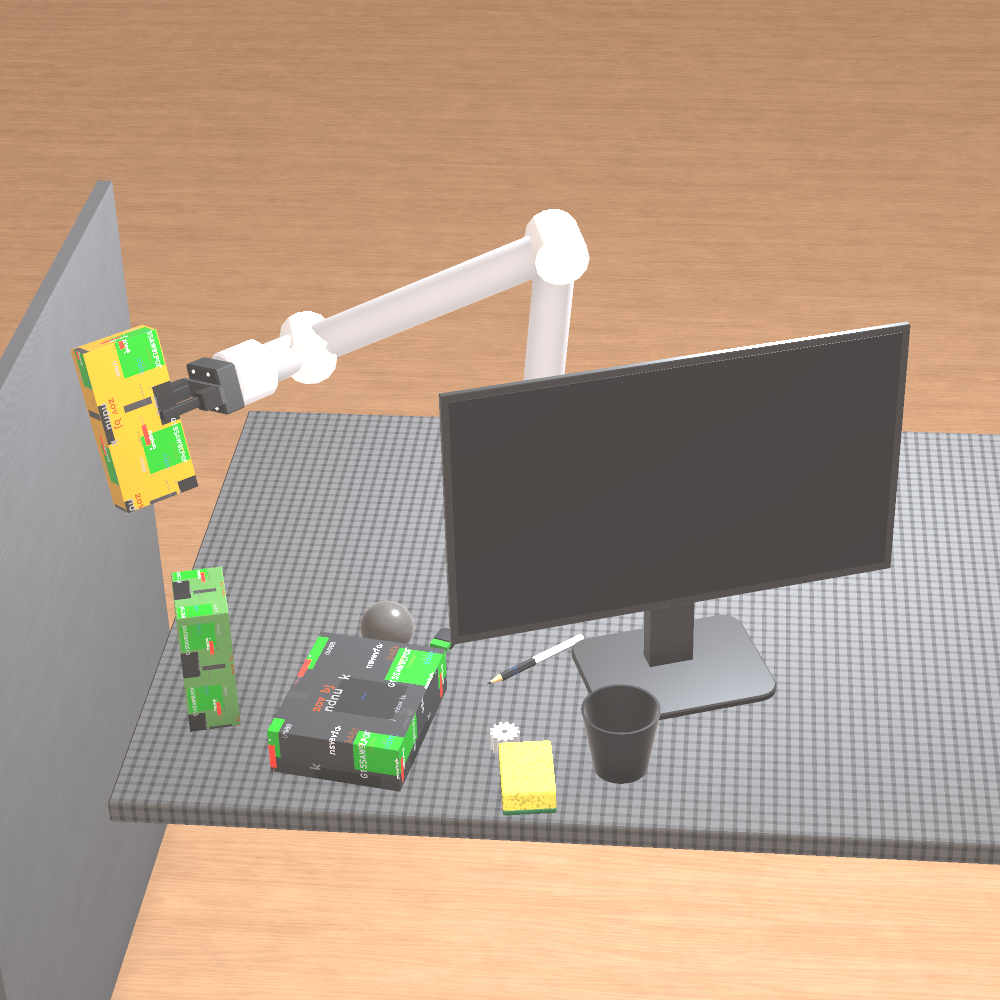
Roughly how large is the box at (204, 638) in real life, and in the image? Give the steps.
Actual size ~ 18.9 cm
Endpoints: (196, 570), (216, 727)
Size in pixels = sqrt((216 - 196)**2 + (727 - 570)**2) = 158 px
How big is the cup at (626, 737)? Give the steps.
Actual size ~ 11.1 cm
Endpoints: (616, 685), (635, 780)
Size in pixels = sqrt((635 - 616)**2 + (780 - 685)**2) = 97 px
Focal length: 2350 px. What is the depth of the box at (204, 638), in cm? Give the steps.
Distance = focal length * actual size / size in pixels = 2350 * 18.9 / 158 = 281.1 cm
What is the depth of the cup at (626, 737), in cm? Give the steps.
Distance = focal length * actual size / size in pixels = 2350 * 11.1 / 97 = 268.9 cm
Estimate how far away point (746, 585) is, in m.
2.811
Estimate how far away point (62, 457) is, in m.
3.030
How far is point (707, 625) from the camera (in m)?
2.923
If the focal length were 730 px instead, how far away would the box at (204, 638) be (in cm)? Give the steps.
Distance = focal length * actual size / size in pixels = 730 * 18.9 / 158 = 87.3 cm
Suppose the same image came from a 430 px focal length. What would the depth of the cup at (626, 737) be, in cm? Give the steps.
Distance = focal length * actual size / size in pixels = 430 * 11.1 / 97 = 49.2 cm
